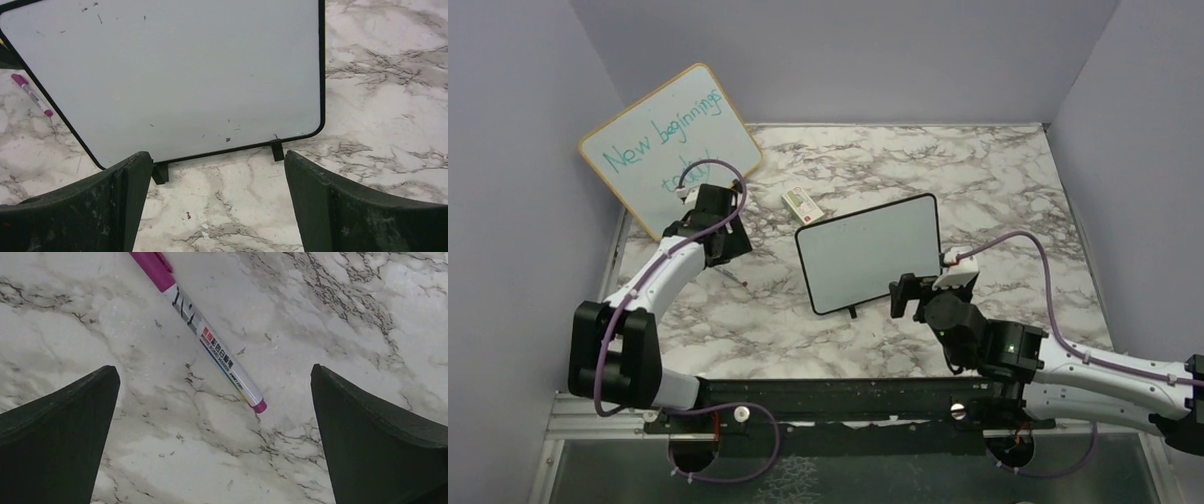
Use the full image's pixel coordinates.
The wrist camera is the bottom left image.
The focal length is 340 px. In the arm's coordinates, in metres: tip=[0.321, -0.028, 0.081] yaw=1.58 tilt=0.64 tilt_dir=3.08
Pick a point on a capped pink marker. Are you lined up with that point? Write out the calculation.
Capped pink marker: at (196, 322)
Going straight down, the gripper lands at: (212, 339)
Error right in the image ≈ -0.010 m
Error up in the image ≈ 0.011 m
Image right, in the arm's axes = (cos(yaw), sin(yaw)) = (cos(1.58), sin(1.58)) = (-0.009, 1.000)
Image up, in the arm's axes = (-sin(yaw), cos(yaw)) = (-1.000, -0.009)
Move = error right × image right + error up × image up = -0.010 × (-0.009, 1.000) + 0.011 × (-1.000, -0.009) = (-0.011, -0.010) m
Target = tip + move = (0.321, -0.028) + (-0.011, -0.010) = (0.310, -0.038) m
Length of the move = √((-0.011)² + (-0.010)²) = 0.015 m
Lined up (within 0.02 m)? 0.015 < 0.02, so yes
